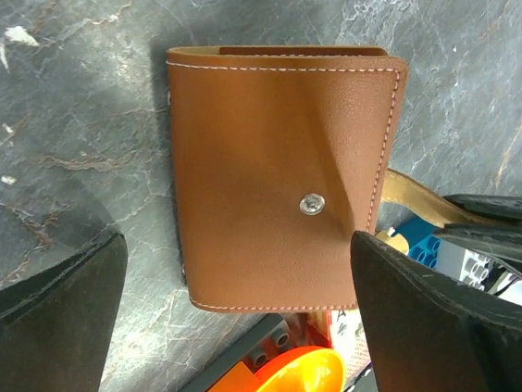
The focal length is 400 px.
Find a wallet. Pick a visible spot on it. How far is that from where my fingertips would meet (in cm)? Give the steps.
Where the fingertips would meet: pixel (237, 241), depth ≈ 14.9 cm
Wallet: pixel (286, 110), depth ≈ 13.0 cm
Forward = object depth - fingertip depth = 13.0 - 14.9 = -1.9 cm
Right of the fingertips ≈ 1.6 cm
Down from the fingertips ≈ -4.5 cm
Straight-line distance = √(forward² + right² + down²) = √((-1.9)² + 1.6² + (-4.5)²) = 5.1 cm
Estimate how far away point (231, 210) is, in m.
0.15
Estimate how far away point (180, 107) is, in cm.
13.4
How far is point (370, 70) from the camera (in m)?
0.12
